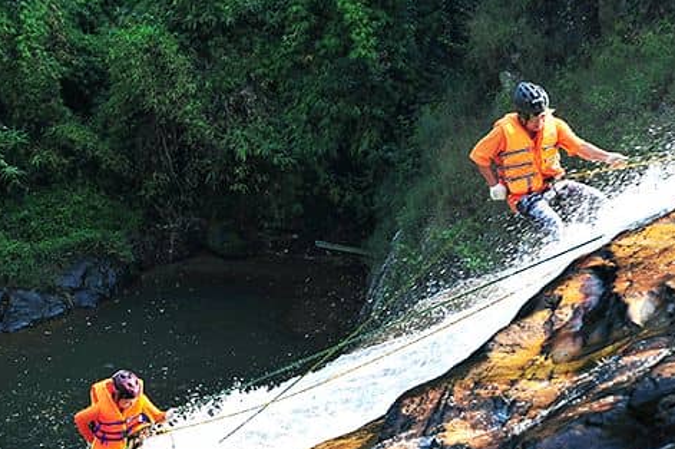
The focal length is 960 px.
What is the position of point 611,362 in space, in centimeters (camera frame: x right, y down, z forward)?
(173, 87, 621)

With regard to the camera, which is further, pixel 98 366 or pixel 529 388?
pixel 98 366

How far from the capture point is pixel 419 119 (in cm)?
1765

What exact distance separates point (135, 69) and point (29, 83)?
7.80 ft

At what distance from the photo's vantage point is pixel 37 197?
765 inches

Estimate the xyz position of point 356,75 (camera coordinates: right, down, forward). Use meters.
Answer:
(0.33, -2.77, 18.01)

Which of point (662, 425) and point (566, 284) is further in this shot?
point (566, 284)

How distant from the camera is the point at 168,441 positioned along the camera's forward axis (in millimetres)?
9424

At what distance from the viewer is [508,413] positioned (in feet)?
21.8

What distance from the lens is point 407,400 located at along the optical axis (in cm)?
776

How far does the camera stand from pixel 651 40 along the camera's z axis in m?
15.0

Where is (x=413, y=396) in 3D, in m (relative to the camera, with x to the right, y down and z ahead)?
(0.60, 1.38, 7.76)

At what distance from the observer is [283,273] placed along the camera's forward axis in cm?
1917

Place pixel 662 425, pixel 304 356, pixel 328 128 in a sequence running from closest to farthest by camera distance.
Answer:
pixel 662 425 → pixel 304 356 → pixel 328 128

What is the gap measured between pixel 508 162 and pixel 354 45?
29.9ft

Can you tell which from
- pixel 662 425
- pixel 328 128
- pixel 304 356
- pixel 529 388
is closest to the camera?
pixel 662 425

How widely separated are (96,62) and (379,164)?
6669 mm

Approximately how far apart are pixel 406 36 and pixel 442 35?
2.63 ft

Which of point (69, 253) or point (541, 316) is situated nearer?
point (541, 316)

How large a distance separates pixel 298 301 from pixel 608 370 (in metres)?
12.0

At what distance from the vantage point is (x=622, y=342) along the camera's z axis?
671 cm

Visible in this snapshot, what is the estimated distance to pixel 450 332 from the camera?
34.5 feet

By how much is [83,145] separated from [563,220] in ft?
37.2
